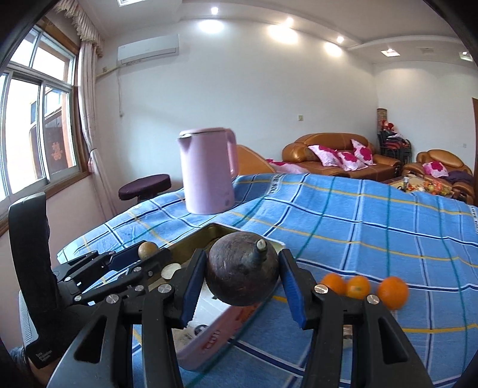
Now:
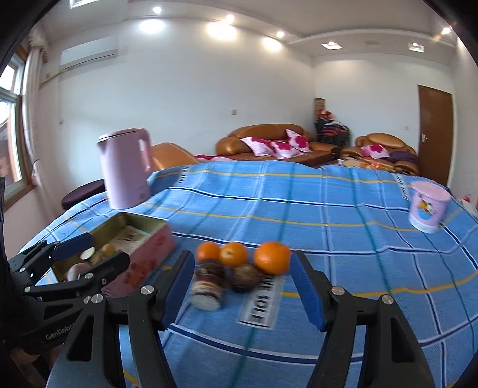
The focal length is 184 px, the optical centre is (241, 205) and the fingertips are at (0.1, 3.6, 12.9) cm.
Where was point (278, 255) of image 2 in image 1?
[398, 291]
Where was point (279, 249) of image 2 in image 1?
[400, 285]
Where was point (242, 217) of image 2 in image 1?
[349, 242]
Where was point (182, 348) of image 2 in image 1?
out of view
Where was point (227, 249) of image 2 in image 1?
[356, 285]
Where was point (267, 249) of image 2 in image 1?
[389, 284]
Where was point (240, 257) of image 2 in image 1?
[366, 292]
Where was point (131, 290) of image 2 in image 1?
[239, 326]
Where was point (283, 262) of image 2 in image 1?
[402, 298]
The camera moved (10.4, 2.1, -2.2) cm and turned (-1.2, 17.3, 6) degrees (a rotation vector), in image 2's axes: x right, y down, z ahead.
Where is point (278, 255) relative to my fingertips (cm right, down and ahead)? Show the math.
Match in image 1: (398, 291)
Lens distortion: too large to triangulate
Depth by eye ≈ 20.7 cm
Right of the camera ≈ 4.4 cm
Down from the camera ≈ 5.9 cm
Offset = (right, down, depth) − fingertips = (4.4, 5.9, 20.7) − (0.1, 3.6, 12.9) = (4.3, 2.3, 7.8) cm
Between the fingers? no
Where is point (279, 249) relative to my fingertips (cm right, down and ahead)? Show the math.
Match in image 1: (400, 285)
Lens distortion: too large to triangulate
Depth by eye ≈ 21.4 cm
Right of the camera ≈ 4.7 cm
Down from the camera ≈ 5.3 cm
Offset = (right, down, depth) − fingertips = (4.7, 5.3, 21.4) − (0.1, 3.6, 12.9) = (4.6, 1.7, 8.5) cm
Between the fingers? no
